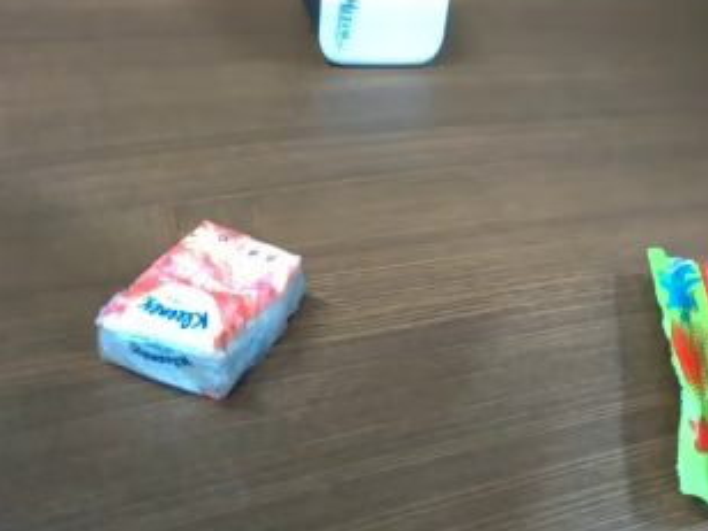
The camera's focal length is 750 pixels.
What's the straight distance from the spot at pixel 311,283 over to the spot at pixel 235,279? Measure in mm. Return JSON. Answer: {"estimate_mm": 53}
Camera-to-spot at pixel 483,453 range? Measure in mm. Return JSON. Answer: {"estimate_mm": 287}
Is it more than 600 mm from the camera to the spot at pixel 371,3? Return JSON. Answer: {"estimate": false}
Now find how far the spot at pixel 582,272 is from the spot at pixel 341,95. Measure in mm. Return JSON. Answer: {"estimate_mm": 197}
What is the depth separation between the spot at pixel 235,279 and the spot at pixel 582,272, the farther of the two? Measure in mm. Return JSON. Answer: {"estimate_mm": 76}
